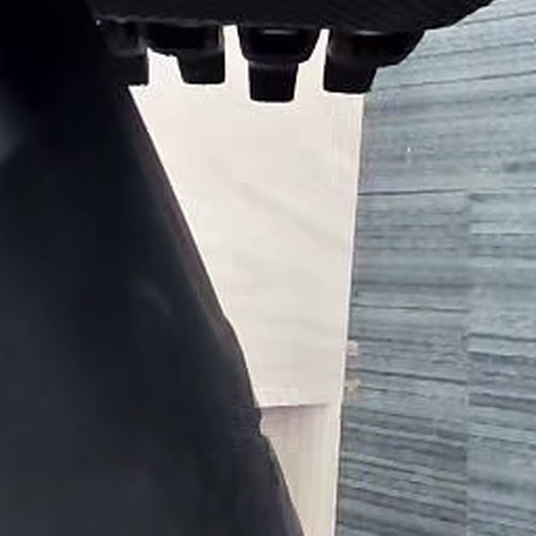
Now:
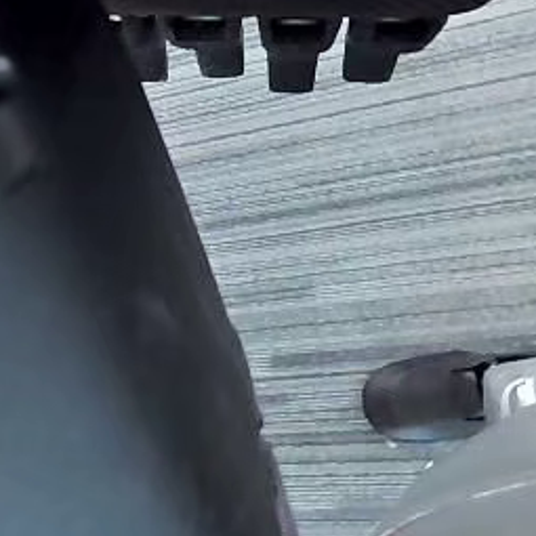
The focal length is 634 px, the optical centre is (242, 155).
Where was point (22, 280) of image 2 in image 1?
moved
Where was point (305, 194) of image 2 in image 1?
out of view
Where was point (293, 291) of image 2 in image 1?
out of view
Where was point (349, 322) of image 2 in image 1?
out of view
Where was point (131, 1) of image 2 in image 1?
on the gripper
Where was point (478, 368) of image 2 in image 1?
out of view
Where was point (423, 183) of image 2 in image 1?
out of view
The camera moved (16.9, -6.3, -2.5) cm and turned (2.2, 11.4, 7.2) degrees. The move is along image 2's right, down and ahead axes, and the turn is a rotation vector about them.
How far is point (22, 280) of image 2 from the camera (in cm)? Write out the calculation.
Same point in image 1: it moved, so can't triangulate
Estimated depth ≈ 5.5 cm
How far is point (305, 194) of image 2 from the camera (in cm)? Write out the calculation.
Same point in image 1: out of view, so can't triangulate
Estimated depth ≈ 64.1 cm
